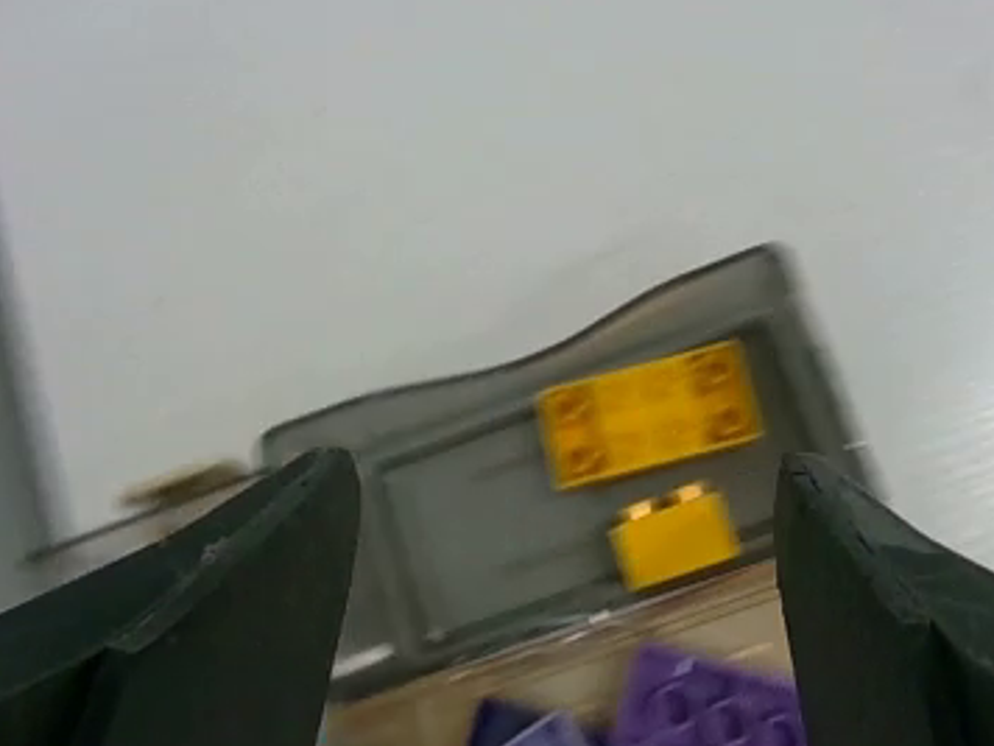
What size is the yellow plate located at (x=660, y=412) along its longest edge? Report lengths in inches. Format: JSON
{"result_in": 2.6}
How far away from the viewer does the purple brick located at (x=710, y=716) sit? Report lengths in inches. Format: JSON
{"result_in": 12.4}
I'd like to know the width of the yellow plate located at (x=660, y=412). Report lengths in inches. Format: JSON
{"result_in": 1.2}
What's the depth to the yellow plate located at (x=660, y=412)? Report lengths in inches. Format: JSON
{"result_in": 13.3}
